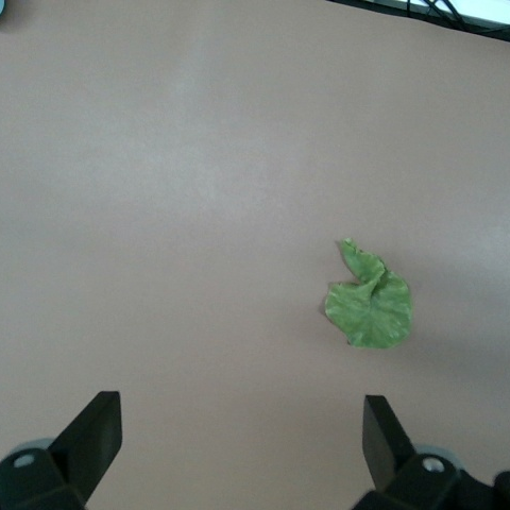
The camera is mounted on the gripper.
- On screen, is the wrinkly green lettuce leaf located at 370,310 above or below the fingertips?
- In the picture, the wrinkly green lettuce leaf located at 370,310 is above the fingertips.
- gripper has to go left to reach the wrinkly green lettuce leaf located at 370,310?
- no
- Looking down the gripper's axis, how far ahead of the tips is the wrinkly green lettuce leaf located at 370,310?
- 36.6 centimetres more.
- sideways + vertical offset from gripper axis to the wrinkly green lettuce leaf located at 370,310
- Move the gripper 14.0 centimetres to the right and 3.6 centimetres down.
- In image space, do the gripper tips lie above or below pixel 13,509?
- The gripper tips appear above pixel 13,509 in the shot.
